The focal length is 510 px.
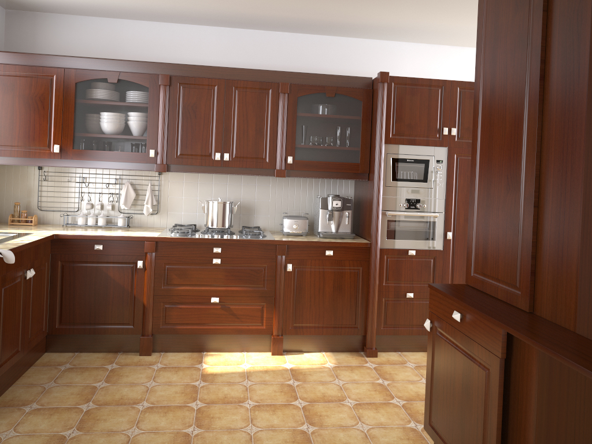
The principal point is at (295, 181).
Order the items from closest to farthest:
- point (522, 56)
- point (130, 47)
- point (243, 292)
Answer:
point (522, 56)
point (243, 292)
point (130, 47)

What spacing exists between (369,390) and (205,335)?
1211mm

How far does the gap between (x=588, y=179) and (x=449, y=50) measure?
2.99 meters

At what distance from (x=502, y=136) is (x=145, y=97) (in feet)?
8.11

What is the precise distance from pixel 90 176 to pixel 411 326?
2.71 meters

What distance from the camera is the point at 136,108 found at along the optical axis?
3.60 meters

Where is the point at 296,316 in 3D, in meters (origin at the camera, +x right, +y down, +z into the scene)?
(0.01, 0.97, 3.65)

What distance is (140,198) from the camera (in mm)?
4055

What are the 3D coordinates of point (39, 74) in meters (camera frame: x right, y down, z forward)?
(-1.77, -0.73, 3.52)

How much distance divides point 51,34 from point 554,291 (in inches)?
152

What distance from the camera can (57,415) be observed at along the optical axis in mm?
2586

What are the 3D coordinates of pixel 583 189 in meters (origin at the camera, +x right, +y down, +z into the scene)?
(0.92, 0.03, 1.63)

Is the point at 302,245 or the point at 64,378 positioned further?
the point at 302,245

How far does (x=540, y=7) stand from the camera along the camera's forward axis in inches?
73.5

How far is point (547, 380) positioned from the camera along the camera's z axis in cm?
162

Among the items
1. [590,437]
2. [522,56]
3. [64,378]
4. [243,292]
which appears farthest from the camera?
[243,292]

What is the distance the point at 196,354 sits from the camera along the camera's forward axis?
3.54 metres

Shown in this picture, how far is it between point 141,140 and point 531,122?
8.56 ft

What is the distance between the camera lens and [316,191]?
424cm

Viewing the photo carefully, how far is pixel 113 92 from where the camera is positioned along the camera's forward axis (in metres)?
3.58

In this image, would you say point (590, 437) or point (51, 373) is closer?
point (590, 437)

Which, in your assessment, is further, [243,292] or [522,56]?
[243,292]

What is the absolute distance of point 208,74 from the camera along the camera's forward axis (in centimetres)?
368
